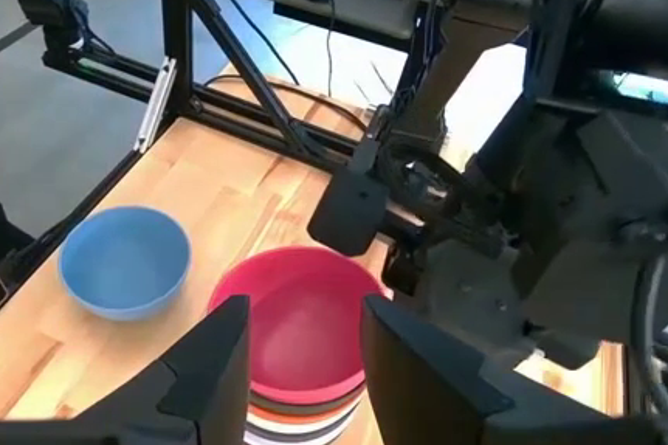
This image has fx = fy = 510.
Q1. What is the Euclidean distance from the gripper fingertips to the top red bowl at (304, 284), in cm? Reply in plain English.
A1. The top red bowl at (304, 284) is 34.7 cm away.

